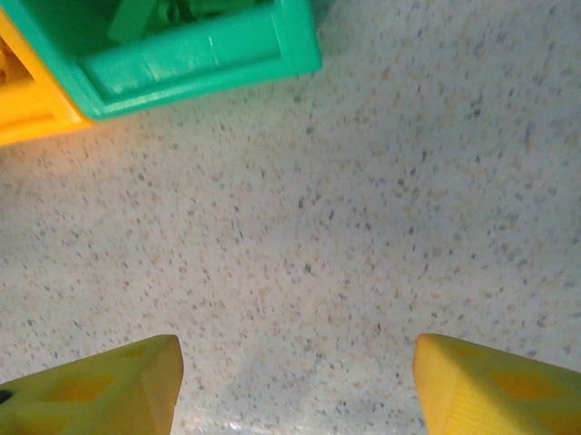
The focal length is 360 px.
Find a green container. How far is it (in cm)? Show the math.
Location: (122, 62)
Endpoints: (43, 59), (320, 59)
Span in the image = 320 − 43 = 277 px
Physical span ≈ 12.2 cm
Distance from the camera = focal length × physical span / span in the image = 360 × 12.2 / 277 = 15.9 cm
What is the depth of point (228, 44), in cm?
14.6
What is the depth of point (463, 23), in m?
0.16
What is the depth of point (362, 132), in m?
0.17
